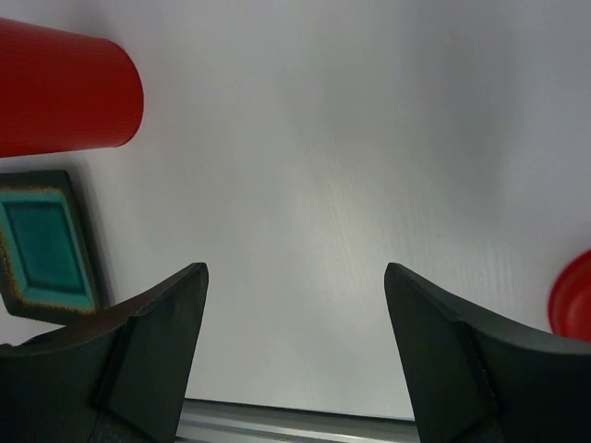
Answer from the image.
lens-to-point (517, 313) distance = 0.27 m
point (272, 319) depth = 0.36 m
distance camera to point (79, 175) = 0.42 m
